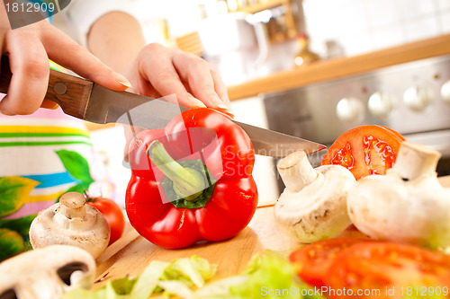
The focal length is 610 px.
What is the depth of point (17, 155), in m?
0.489
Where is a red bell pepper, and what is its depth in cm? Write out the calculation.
Position in the image: (191, 180)
Opposite edges: (151, 241), (232, 122)
Apparent span = sqrt((232 - 151)^2 + (241 - 122)^2) = 144 px
Actual span ≈ 9.8 cm
Distance = focal length * actual span / apparent span = 610 * 9.8 / 144 = 41.5 cm
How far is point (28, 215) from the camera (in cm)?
47.8
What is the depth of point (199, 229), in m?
0.419
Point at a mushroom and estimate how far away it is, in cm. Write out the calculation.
Position in the image: (312, 198)
Opposite edges: (303, 152), (317, 240)
Apparent span = sqrt((317 - 303)^2 + (240 - 152)^2) = 89 px
Actual span ≈ 5.3 cm
Distance = focal length * actual span / apparent span = 610 * 5.3 / 89 = 36.3 cm
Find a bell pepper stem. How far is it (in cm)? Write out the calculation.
Position in the image: (177, 172)
Opposite edges: (148, 146), (201, 193)
Apparent span = sqrt((201 - 148)^2 + (193 - 146)^2) = 71 px
Actual span ≈ 4.6 cm
Distance = focal length * actual span / apparent span = 610 * 4.6 / 71 = 39.5 cm
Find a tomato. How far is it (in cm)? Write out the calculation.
Position in the image: (365, 150)
Opposite edges: (323, 158), (404, 139)
Apparent span = sqrt((404 - 323)^2 + (158 - 139)^2) = 83 px
Actual span ≈ 5.6 cm
Distance = focal length * actual span / apparent span = 610 * 5.6 / 83 = 41.2 cm
